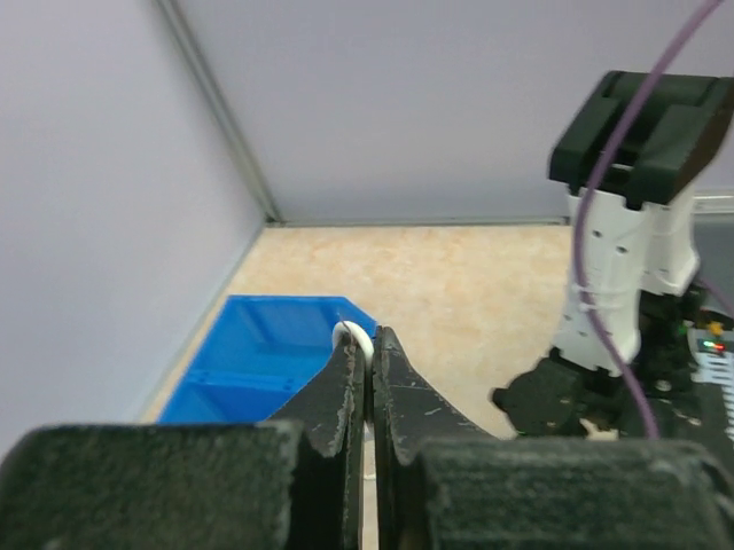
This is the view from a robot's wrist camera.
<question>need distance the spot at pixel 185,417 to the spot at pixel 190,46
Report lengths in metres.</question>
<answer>0.655 m</answer>
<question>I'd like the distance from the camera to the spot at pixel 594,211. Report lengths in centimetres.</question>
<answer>37.5 cm</answer>
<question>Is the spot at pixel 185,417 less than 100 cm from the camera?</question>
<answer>Yep</answer>
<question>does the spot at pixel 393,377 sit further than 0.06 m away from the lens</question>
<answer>Yep</answer>
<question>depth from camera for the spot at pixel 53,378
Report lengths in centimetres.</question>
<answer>71.3 cm</answer>
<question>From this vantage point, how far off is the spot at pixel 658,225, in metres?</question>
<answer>0.448 m</answer>
